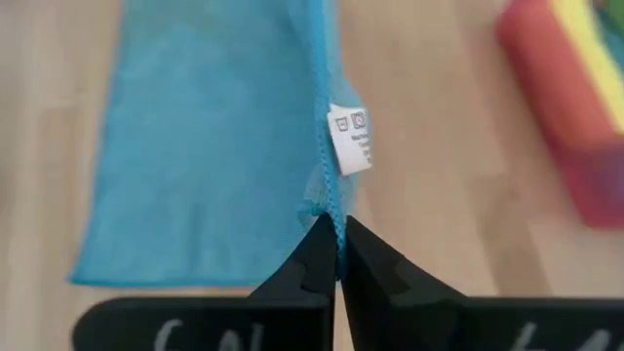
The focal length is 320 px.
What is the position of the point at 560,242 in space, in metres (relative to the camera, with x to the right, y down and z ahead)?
(0.218, 0.058, 0.274)

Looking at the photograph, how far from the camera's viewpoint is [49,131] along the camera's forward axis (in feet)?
0.874

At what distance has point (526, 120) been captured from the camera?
0.307 m

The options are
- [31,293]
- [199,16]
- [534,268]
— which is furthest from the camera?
[199,16]

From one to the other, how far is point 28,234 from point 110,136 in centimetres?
9.5

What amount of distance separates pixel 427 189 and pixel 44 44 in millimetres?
374

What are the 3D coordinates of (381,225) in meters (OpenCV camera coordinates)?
(0.059, 0.042, 0.266)

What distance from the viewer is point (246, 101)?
28.5cm

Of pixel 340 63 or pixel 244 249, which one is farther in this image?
pixel 340 63

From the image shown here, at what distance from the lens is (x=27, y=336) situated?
22.4cm

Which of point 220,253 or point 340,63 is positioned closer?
point 220,253

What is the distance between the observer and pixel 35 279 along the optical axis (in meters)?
0.234

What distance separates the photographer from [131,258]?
9.50 inches

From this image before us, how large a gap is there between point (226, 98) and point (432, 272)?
232 mm

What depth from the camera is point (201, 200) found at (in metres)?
0.255

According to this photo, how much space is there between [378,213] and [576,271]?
0.178 m

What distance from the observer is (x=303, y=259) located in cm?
7.1
